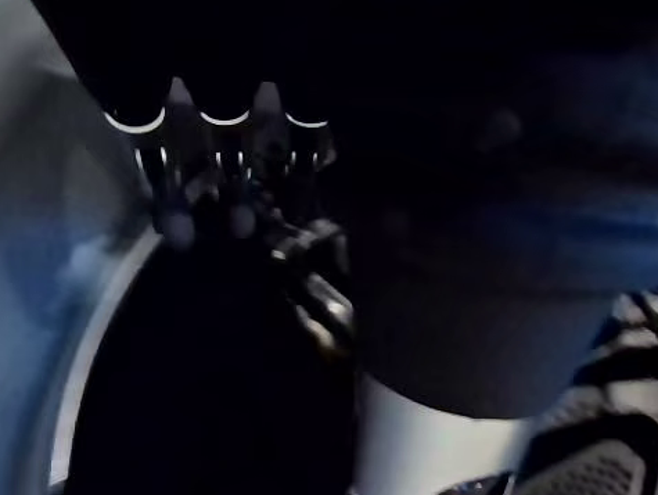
> Where along the depth axis is the spot at (47, 172), counting from the camera in centimetres? No need to be exact.
16
> Is the spot at (509, 376) or the spot at (180, 240) the nearer one?
spot at (509, 376)
> The spot at (585, 308) to the spot at (180, 240), how far in centimetres? No need to be exact.
12
> Quick one: the spot at (477, 469) or the spot at (58, 126), which is farther out from the camera?
spot at (58, 126)
